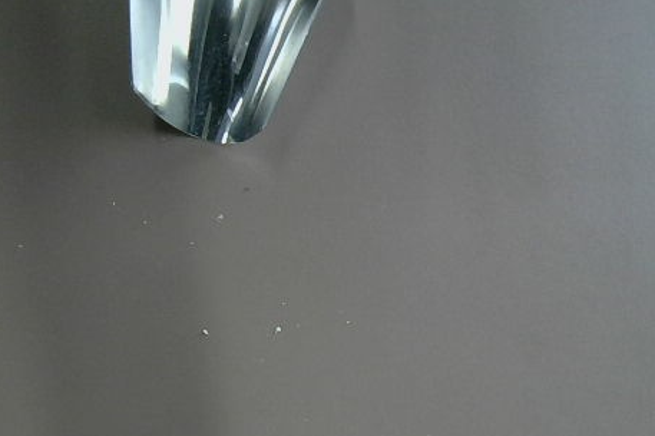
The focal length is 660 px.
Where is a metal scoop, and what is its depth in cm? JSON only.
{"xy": [217, 29], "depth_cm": 32.2}
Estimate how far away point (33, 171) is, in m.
0.347
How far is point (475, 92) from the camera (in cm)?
35.2
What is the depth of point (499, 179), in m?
0.358
